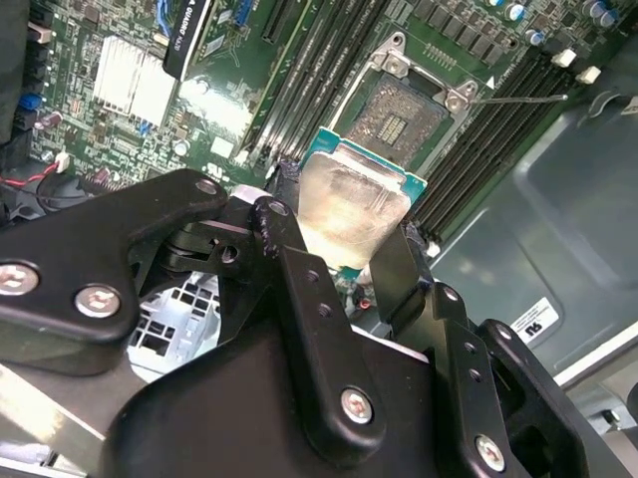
The depth of the surface at (285, 170) is 137 mm.
The depth of the surface at (261, 265) is 98 mm.
The depth of the surface at (436, 218) is 300 mm.
The depth of the surface at (241, 304) is 102 mm.
The depth of the surface at (132, 326) is 61 mm.
The depth of the surface at (505, 265) is 249 mm.
